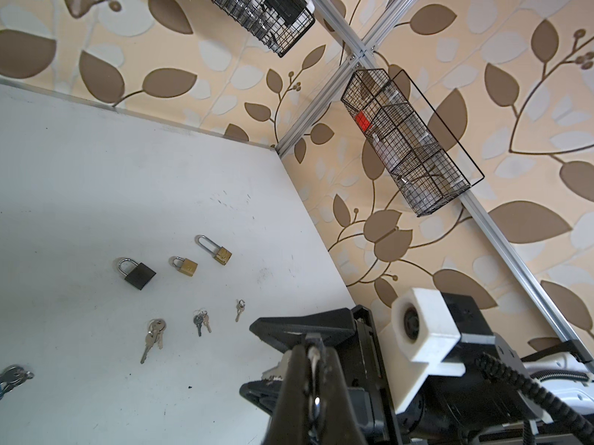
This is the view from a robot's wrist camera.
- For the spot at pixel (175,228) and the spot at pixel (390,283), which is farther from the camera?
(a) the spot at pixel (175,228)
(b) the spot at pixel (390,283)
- b
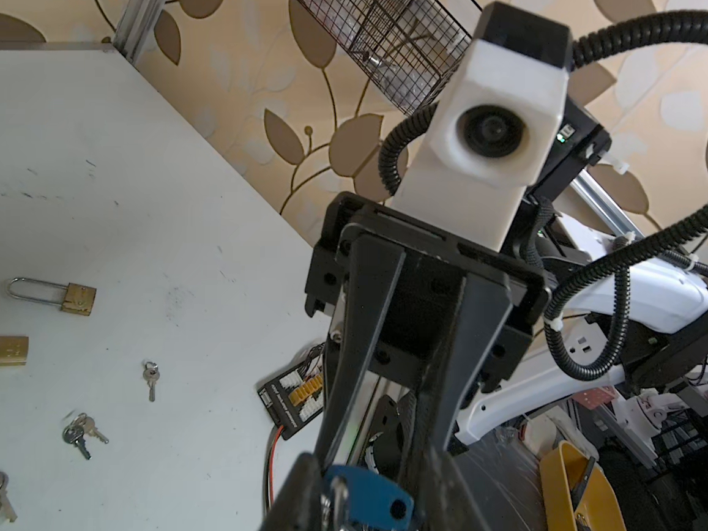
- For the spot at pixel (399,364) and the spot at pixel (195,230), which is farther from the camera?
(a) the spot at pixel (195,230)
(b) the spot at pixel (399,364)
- a
